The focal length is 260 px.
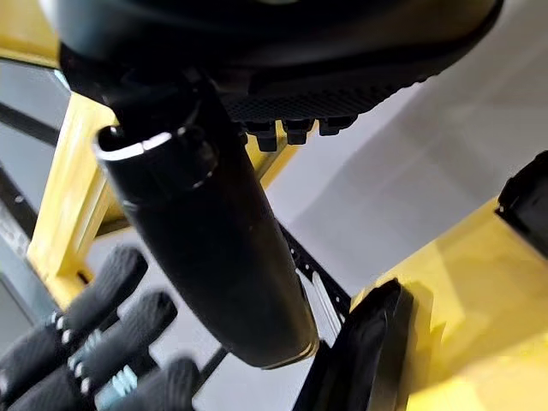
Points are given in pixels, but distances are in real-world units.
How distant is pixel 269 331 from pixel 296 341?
1.3 cm

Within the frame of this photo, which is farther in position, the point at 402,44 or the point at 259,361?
the point at 259,361

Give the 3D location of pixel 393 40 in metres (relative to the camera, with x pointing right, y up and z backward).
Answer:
(0.023, 0.033, -0.050)

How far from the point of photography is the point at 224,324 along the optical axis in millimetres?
72

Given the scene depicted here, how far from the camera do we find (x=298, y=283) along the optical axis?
0.08m

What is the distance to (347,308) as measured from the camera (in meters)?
0.60

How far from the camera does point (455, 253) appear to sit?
41.6 centimetres

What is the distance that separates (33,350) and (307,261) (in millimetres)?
609

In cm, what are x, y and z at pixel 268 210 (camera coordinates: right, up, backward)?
(-0.1, 0.1, -6.5)

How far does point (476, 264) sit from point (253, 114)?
41.6 cm

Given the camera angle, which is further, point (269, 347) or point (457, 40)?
point (269, 347)

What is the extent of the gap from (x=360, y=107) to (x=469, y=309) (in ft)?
1.13

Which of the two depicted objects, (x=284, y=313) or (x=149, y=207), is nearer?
(x=149, y=207)

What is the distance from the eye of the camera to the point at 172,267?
2.41 inches

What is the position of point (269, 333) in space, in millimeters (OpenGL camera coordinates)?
(-1, -35, -76)

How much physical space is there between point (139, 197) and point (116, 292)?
9.0 centimetres

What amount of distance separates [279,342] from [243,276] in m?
0.03

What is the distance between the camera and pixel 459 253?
410 mm

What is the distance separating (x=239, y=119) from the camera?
78 mm

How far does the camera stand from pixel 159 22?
0.04 meters

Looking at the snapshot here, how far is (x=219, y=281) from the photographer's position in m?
0.06
